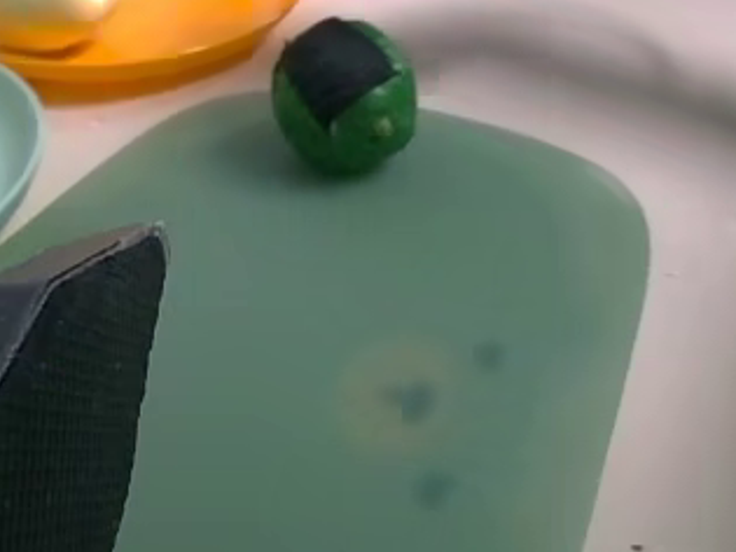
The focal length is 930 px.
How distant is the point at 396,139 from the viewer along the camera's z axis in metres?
0.35

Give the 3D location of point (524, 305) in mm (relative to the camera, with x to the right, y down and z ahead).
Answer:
(53, 10, 313)

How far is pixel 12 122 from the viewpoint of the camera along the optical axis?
1.205ft

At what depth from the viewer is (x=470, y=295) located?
1.032 ft

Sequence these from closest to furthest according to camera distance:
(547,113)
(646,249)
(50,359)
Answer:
(50,359) < (646,249) < (547,113)

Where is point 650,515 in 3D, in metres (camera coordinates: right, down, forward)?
(0.076, 0.064, 0.253)

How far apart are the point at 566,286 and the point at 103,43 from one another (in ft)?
0.87

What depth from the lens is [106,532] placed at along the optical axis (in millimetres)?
87

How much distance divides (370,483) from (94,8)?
277 millimetres

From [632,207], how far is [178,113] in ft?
0.65

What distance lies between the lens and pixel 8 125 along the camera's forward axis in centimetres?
36.9

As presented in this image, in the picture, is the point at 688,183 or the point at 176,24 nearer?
the point at 688,183

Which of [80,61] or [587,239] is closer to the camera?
[587,239]

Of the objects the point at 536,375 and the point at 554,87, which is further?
the point at 554,87

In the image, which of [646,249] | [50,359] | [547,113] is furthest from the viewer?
[547,113]

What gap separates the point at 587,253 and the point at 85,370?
275 millimetres

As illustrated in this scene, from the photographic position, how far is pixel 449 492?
25.5 cm

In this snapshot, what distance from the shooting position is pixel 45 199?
1.159ft

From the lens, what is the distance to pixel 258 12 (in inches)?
18.92

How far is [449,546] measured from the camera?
242mm

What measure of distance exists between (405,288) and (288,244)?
47 millimetres

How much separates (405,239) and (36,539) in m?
0.27

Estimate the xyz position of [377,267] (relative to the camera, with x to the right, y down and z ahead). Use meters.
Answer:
(0.003, -0.003, 0.325)
